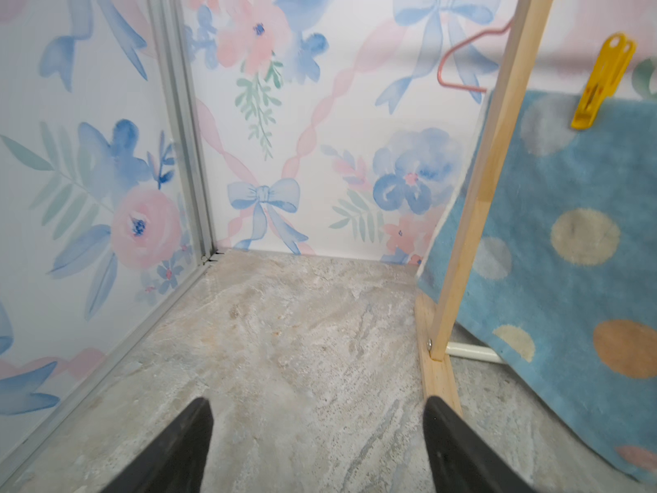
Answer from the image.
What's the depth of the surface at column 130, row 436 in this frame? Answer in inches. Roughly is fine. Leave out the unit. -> 9
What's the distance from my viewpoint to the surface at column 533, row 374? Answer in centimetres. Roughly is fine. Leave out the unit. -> 28
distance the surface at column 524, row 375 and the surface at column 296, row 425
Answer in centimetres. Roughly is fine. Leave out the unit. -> 23
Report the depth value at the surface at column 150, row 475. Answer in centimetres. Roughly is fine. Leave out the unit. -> 6
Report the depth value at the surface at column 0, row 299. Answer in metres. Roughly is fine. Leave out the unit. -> 0.24
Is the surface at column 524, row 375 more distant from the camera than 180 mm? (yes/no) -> yes
